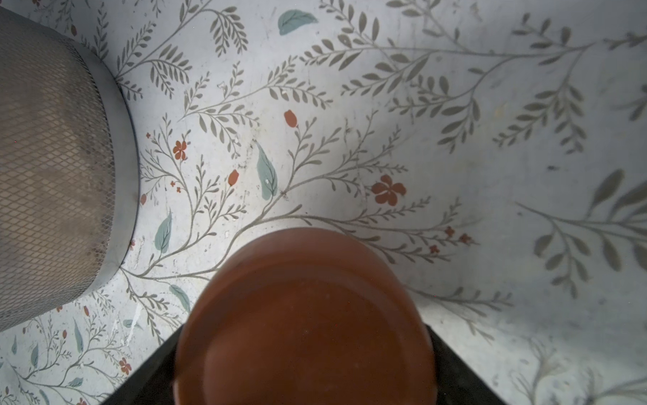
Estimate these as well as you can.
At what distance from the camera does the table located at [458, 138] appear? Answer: 11.1cm
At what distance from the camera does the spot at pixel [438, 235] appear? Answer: 11.6cm
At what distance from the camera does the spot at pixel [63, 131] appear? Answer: 13.5cm
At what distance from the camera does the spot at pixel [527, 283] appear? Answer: 10.7cm
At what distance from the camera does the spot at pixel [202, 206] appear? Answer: 15.8cm
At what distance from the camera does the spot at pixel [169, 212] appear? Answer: 16.8cm
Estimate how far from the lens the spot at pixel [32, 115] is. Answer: 12.4cm
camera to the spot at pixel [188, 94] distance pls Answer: 15.5cm
